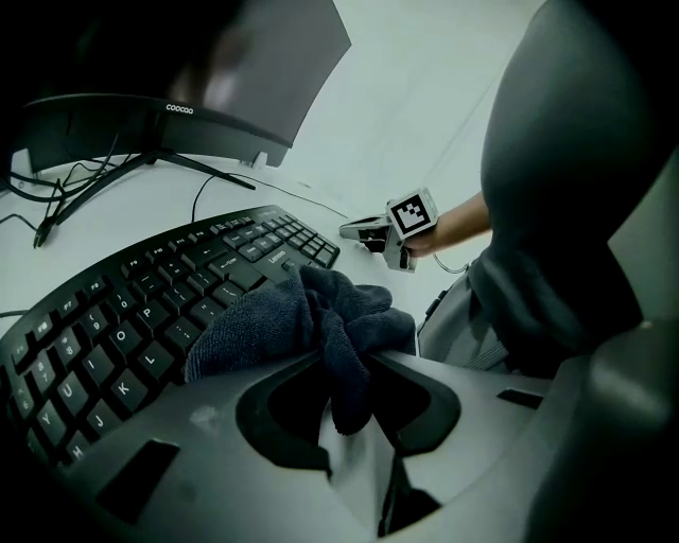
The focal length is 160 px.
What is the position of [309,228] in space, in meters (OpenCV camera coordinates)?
(-0.049, -0.067, 0.243)

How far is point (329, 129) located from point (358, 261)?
2.364ft

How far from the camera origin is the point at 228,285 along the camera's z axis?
0.322 feet

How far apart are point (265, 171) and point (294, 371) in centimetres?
61.5

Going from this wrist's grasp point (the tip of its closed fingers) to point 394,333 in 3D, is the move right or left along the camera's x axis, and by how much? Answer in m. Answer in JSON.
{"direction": "right", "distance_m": 0.026}

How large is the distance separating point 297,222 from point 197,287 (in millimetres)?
177

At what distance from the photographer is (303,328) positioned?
9.5 cm

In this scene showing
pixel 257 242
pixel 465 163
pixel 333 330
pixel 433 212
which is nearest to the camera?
pixel 333 330

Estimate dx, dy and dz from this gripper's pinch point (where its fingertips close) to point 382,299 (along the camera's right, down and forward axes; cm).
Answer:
(2.1, -3.4, -0.1)

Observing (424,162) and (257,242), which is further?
(424,162)

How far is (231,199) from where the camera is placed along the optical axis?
0.220 metres

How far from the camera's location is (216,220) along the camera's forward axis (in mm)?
135

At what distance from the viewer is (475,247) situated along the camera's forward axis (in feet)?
2.271

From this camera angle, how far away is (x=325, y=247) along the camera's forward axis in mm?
224

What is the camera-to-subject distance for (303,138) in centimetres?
64.4

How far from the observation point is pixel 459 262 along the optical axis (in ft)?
2.435

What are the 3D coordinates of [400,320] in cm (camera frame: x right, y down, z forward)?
(3.9, 3.3, 10.0)

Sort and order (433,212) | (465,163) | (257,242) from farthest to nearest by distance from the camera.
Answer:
1. (465,163)
2. (433,212)
3. (257,242)

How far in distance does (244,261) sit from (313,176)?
0.750 meters

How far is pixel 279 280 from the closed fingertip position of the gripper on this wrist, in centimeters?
7.9

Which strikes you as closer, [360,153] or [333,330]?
[333,330]

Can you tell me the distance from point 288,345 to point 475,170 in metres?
0.924

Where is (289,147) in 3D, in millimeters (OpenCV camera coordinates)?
(-143, -341, 367)

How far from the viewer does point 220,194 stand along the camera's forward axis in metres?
0.211

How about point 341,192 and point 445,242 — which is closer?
point 445,242

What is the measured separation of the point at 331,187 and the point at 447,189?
537 mm

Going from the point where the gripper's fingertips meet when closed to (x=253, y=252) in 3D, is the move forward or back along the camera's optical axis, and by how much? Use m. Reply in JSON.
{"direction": "forward", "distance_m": 0.025}
